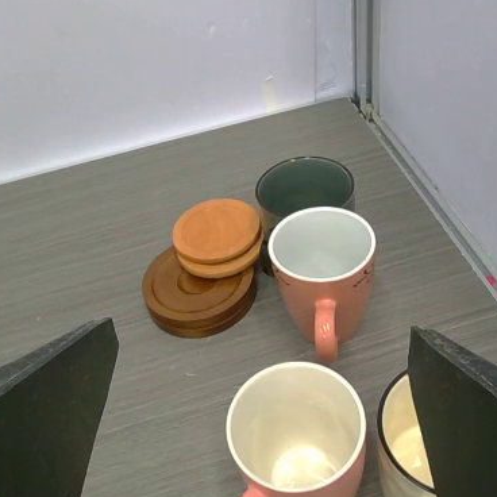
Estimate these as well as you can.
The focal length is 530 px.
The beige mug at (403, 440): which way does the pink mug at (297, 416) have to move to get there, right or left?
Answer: Right.
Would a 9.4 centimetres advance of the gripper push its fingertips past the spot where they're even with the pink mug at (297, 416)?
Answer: Yep.
